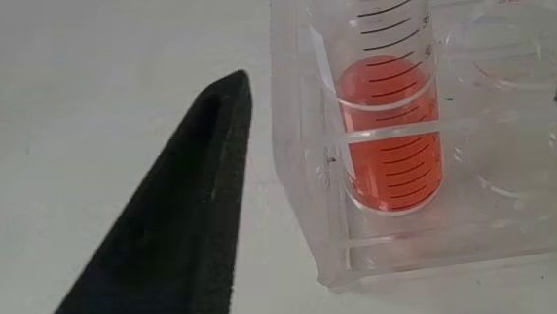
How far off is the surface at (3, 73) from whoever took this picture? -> 28.7 centimeters
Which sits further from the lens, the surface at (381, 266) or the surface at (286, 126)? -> the surface at (286, 126)
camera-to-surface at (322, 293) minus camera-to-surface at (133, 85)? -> -6.4 centimeters
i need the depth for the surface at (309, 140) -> 23.4 centimeters
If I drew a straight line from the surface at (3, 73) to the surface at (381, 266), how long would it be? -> 18.8 centimeters
